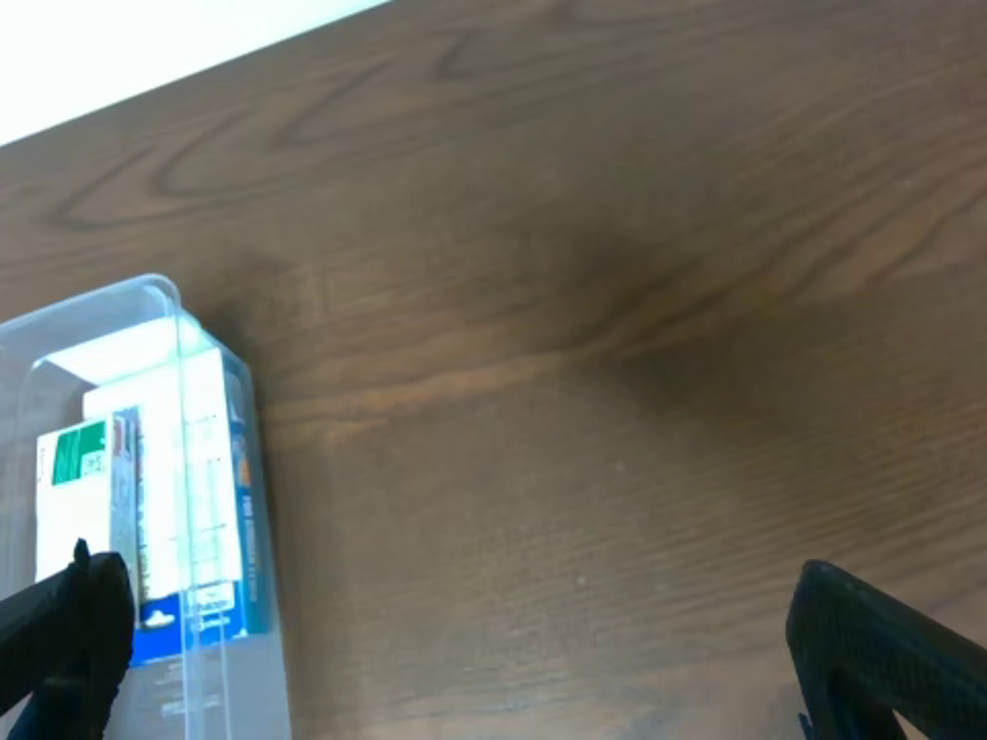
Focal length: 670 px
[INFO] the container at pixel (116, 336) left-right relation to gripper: left
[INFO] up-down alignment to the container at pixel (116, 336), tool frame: 0.08 m down
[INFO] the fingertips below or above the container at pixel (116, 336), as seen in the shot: below
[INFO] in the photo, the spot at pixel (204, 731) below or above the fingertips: below
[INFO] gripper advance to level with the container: 0.30 m
